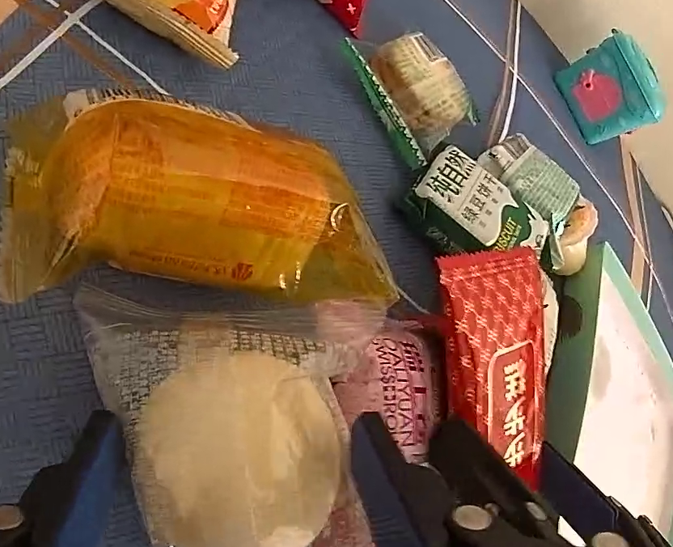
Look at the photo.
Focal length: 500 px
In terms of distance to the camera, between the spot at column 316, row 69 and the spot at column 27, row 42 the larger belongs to the spot at column 316, row 69.
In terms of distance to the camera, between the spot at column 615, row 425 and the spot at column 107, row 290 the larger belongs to the spot at column 615, row 425.
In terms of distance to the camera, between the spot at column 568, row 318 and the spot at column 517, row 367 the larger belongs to the spot at column 568, row 318.
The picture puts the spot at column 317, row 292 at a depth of 144 millimetres.
